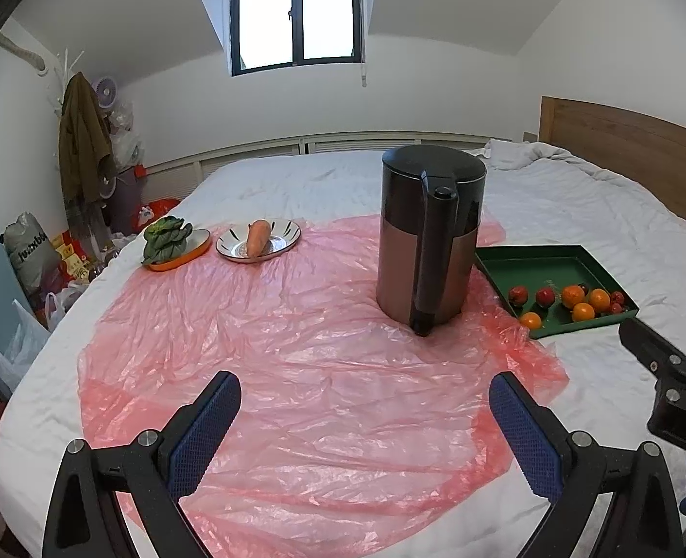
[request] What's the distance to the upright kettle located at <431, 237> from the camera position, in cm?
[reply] About 27.1 cm.
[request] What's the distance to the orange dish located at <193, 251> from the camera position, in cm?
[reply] About 58.6 cm.
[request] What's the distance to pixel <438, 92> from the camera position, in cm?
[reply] About 172.1 cm.
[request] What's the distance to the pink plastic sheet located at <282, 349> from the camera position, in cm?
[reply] About 35.9 cm.
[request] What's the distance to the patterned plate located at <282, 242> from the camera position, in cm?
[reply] About 62.3 cm.
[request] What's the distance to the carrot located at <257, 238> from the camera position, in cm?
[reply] About 58.5 cm.
